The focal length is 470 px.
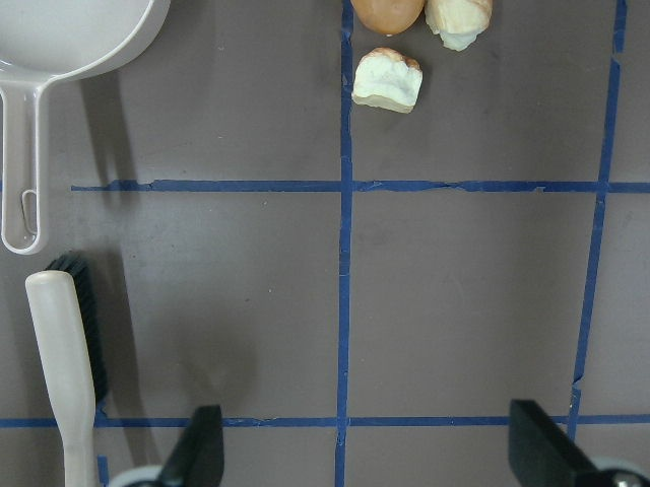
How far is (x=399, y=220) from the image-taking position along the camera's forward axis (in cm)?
43.9

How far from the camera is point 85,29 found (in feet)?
1.314

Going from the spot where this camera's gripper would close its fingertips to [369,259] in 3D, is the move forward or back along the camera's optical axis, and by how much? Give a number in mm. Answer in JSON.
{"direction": "forward", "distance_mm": 286}

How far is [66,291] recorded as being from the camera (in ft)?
1.296

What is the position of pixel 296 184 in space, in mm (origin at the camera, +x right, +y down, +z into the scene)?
(-28, -54, 431)

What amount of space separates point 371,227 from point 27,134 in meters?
0.288

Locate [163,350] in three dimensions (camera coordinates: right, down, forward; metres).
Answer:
(-0.160, 0.105, 0.461)

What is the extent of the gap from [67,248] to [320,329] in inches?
9.81

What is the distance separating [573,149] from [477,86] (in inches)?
4.17

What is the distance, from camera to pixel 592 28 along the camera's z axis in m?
0.408

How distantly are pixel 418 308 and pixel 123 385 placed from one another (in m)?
0.301

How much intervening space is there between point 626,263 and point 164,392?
467 mm

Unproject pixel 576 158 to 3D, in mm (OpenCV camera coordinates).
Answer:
(227, -77, 430)

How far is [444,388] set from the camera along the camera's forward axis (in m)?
0.474

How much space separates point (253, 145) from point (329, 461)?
32.7 centimetres

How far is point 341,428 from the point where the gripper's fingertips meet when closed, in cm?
34.7

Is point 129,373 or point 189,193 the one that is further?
point 129,373

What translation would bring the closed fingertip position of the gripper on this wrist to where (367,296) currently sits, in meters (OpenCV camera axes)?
(0.027, -0.006, 0.294)

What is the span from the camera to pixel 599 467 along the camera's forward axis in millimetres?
495

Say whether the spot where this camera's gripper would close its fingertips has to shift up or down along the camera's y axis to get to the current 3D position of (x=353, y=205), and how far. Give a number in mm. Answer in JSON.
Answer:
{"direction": "up", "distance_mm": 93}

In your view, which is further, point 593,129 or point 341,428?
point 341,428

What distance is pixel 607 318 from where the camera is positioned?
1.516 feet

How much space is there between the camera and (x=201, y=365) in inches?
18.31

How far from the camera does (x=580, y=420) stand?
0.484 meters

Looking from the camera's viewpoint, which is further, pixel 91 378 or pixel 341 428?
pixel 341 428
